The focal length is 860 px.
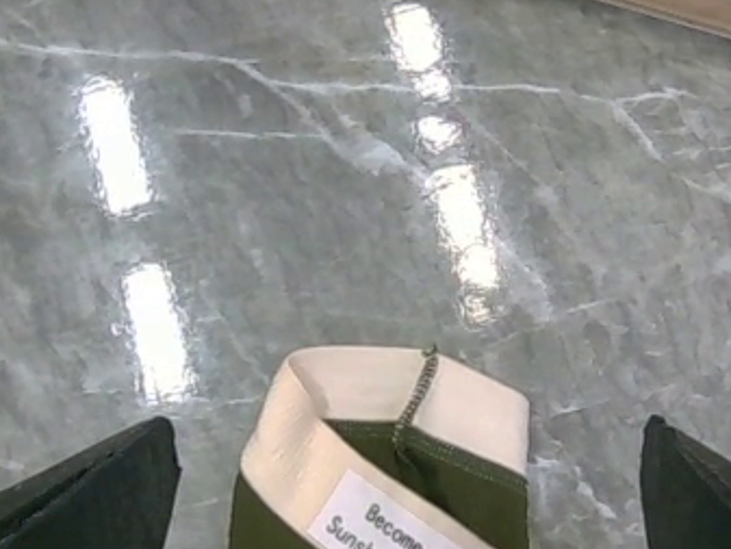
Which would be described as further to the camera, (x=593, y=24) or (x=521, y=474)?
(x=593, y=24)

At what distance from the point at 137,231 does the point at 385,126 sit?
10.4 centimetres

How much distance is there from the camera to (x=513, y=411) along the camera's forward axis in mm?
305

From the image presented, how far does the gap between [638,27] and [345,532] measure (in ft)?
0.739

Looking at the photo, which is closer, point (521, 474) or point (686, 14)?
point (521, 474)

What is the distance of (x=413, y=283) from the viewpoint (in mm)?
329

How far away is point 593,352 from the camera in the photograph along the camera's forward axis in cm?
32.1

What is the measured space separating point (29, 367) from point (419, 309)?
15.1 centimetres

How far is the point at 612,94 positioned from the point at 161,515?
0.258 m

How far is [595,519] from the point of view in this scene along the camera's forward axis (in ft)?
1.023

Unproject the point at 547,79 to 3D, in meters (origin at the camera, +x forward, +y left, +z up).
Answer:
(0.337, -0.072, 0.076)

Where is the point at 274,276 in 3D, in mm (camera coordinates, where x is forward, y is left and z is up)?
(333, 34, -1)

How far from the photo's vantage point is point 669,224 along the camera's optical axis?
0.326m

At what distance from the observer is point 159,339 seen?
1.089 ft

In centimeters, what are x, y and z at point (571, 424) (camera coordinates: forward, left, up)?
(31.8, -7.9, -5.7)

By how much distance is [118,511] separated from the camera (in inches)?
4.92

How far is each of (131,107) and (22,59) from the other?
1.86 inches

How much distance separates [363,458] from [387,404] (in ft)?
0.074

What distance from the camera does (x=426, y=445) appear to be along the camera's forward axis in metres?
0.304

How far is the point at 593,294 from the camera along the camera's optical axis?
0.324m

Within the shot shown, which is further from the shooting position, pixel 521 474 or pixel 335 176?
pixel 335 176
